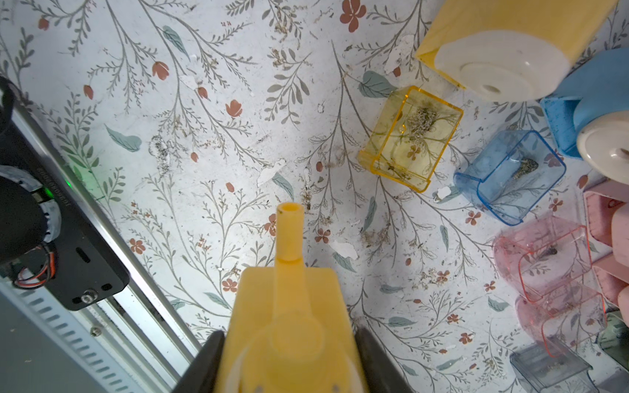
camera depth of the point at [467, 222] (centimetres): 24.3
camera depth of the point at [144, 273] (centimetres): 22.5
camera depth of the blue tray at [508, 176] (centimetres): 23.0
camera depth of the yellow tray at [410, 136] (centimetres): 20.8
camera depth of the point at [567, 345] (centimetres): 31.1
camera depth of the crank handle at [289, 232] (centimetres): 8.9
